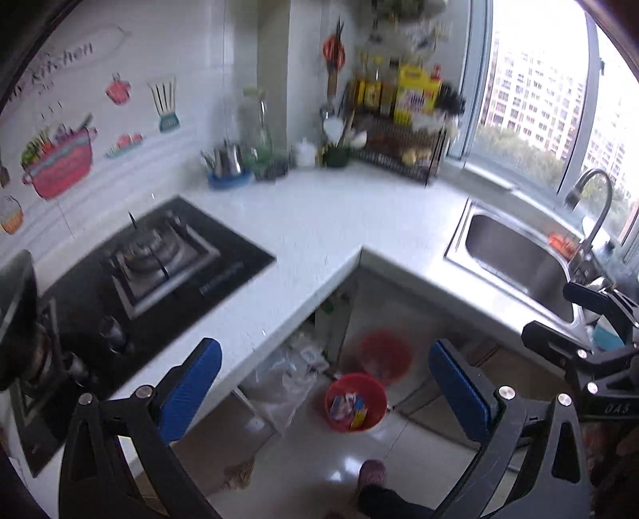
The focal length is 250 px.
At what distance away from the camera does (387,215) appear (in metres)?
0.503

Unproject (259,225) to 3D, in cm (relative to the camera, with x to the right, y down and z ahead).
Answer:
(-12.7, -8.5, 45.2)

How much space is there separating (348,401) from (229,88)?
1.142m

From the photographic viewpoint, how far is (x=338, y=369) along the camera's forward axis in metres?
0.860

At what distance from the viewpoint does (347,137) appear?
0.660 m

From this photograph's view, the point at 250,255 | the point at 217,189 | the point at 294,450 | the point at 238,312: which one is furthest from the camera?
the point at 294,450

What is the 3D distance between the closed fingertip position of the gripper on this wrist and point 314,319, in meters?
0.631

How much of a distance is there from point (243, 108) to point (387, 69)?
18.60 inches

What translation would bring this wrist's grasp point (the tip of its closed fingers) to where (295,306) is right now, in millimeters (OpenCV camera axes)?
(-39, 16, 191)

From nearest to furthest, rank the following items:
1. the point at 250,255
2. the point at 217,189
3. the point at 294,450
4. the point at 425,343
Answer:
the point at 250,255 → the point at 425,343 → the point at 217,189 → the point at 294,450

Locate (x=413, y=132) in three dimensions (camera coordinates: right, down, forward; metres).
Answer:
(0.291, -0.448, 0.662)

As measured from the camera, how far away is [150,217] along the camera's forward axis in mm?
460

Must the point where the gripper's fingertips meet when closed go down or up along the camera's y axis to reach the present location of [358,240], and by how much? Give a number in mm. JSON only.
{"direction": "up", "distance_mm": 86}

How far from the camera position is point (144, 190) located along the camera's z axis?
0.483 meters

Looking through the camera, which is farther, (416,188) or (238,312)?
(416,188)

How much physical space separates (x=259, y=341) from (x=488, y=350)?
395 millimetres

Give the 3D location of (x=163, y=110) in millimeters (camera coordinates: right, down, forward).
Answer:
(-409, -400, 407)

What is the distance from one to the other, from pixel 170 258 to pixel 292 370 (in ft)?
1.484

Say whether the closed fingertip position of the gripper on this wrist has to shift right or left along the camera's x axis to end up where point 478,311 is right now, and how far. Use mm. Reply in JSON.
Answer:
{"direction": "right", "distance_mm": 246}

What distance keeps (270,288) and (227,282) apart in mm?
68

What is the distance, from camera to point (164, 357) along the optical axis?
9.51 inches

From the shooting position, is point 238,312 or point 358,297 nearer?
point 238,312

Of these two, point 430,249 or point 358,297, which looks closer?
point 430,249

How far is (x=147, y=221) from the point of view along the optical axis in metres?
0.448

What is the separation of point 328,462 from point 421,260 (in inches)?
33.15

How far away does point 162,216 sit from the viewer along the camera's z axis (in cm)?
46.1

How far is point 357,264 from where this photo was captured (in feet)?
1.434
